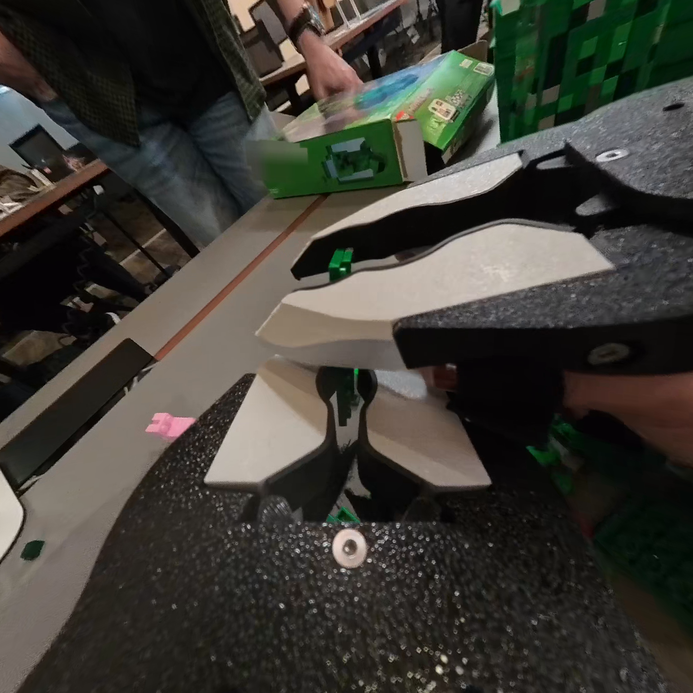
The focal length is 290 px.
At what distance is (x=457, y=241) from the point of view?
7.4 cm

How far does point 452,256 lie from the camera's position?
0.232ft

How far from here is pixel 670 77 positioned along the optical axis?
21.4 cm

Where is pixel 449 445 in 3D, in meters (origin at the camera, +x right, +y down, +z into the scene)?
(0.026, 0.024, 0.072)

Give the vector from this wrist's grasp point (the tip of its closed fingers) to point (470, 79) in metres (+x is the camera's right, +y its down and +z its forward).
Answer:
(0.165, -0.345, 0.243)

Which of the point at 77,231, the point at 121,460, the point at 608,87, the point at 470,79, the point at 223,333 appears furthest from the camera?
the point at 77,231

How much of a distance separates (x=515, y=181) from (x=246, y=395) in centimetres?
10.4

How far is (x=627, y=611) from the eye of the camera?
110 mm

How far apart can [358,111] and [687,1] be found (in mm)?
304

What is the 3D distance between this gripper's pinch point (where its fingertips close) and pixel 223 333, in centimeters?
22.3

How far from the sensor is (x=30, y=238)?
1147 mm

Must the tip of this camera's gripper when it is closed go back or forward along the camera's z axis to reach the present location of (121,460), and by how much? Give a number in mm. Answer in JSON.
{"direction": "forward", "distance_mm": 111}

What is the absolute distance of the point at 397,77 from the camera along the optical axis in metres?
0.443

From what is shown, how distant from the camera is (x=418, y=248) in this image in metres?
0.112

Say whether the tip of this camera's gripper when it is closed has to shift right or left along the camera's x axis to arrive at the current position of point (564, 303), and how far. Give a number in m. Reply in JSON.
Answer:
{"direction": "right", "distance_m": 0.037}

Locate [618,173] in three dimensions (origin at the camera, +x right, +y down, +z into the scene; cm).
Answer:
(5.8, -3.7, 6.2)

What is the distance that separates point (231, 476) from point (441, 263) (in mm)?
69

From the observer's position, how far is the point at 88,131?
56.4 cm

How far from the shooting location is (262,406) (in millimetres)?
82

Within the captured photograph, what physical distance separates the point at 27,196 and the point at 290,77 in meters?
1.730

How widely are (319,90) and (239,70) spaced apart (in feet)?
0.605

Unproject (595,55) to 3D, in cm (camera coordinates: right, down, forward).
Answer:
(14.8, -17.3, 17.3)

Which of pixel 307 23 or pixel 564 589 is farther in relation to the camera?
pixel 307 23

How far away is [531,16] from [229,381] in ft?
1.073

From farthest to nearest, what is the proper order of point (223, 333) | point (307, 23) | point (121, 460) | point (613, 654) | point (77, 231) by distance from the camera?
point (77, 231), point (307, 23), point (223, 333), point (121, 460), point (613, 654)

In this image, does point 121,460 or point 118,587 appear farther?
point 121,460

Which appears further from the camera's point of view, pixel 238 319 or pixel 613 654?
pixel 238 319
